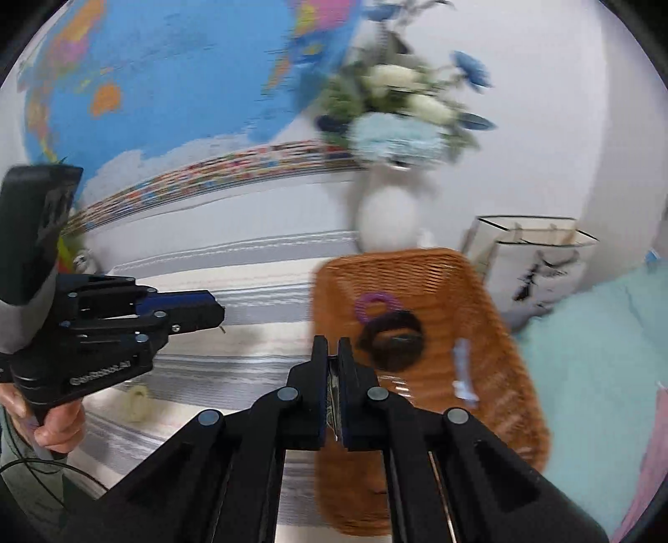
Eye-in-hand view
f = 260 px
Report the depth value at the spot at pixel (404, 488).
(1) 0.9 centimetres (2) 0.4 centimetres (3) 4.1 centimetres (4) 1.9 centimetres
(3) 4.1 centimetres
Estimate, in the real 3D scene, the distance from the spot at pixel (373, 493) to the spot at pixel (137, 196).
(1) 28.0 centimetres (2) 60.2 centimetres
(2) 60.2 centimetres
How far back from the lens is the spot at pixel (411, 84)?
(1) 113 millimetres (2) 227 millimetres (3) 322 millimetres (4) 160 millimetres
(2) 227 millimetres
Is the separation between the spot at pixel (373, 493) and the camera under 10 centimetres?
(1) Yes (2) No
(2) No
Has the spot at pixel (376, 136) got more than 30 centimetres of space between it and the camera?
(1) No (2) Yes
(1) No
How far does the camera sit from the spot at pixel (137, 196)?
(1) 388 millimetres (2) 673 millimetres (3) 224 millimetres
(1) 388 millimetres
